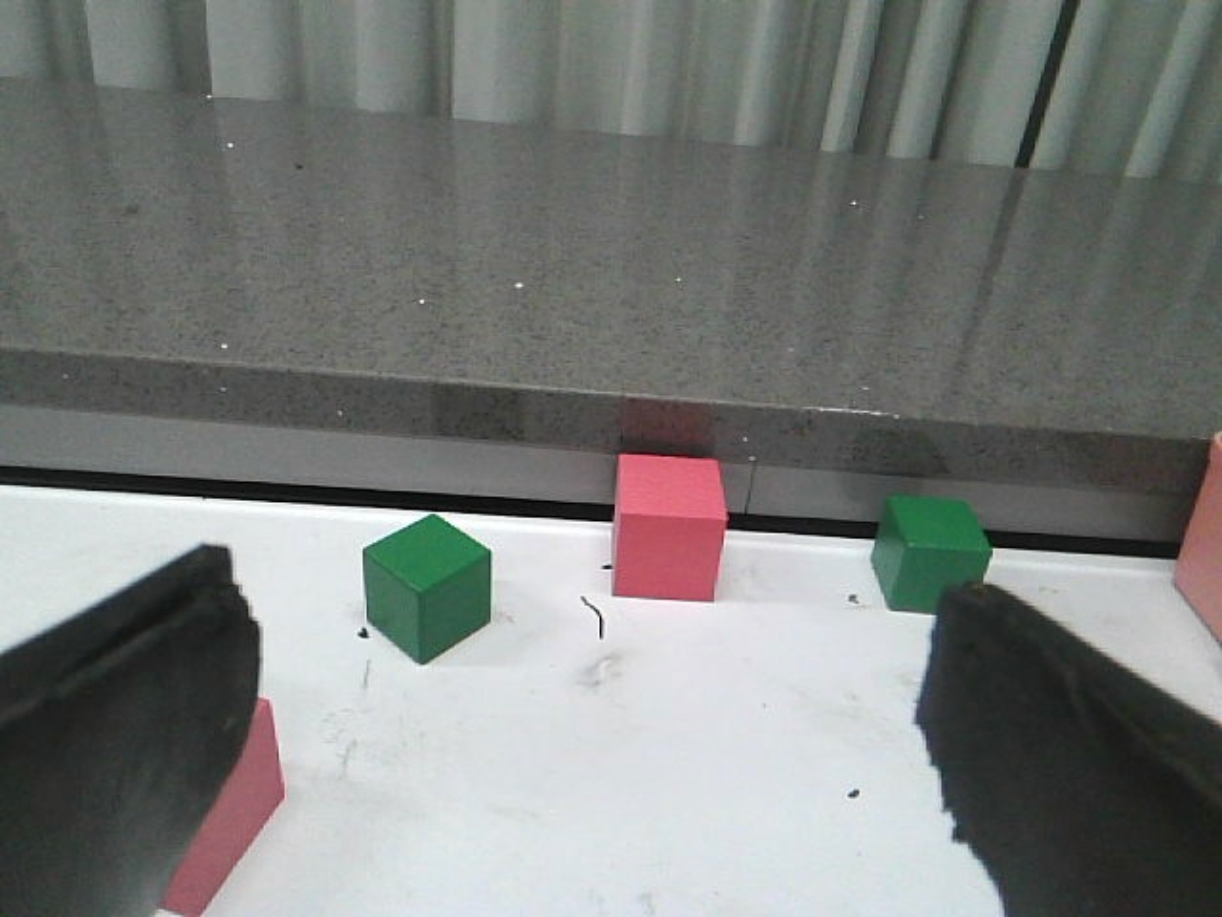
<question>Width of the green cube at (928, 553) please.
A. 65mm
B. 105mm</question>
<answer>A</answer>
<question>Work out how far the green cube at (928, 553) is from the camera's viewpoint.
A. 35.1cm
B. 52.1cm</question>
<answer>B</answer>
